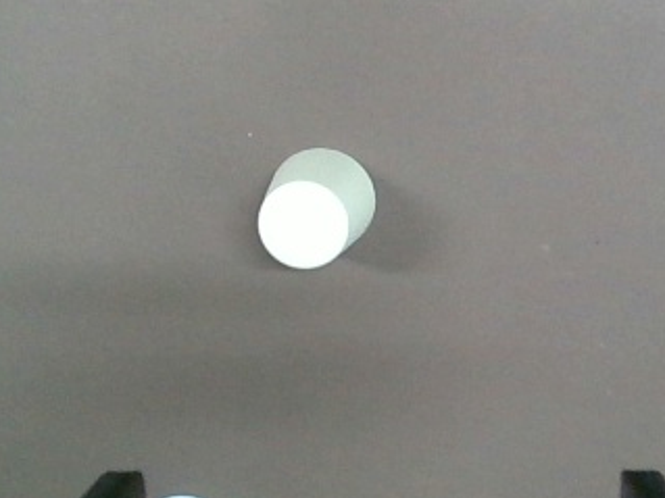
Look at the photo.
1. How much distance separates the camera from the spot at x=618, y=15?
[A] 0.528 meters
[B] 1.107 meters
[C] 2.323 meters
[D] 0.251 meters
A
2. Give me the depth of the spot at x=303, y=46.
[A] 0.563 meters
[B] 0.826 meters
A
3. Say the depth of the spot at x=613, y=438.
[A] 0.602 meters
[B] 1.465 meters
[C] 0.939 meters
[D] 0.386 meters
A
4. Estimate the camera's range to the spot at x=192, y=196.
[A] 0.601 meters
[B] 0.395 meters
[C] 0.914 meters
A
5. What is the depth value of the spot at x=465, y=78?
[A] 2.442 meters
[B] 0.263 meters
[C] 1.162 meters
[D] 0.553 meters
D
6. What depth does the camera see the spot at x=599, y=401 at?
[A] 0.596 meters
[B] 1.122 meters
A
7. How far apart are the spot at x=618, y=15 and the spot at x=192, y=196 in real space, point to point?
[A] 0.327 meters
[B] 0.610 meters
A
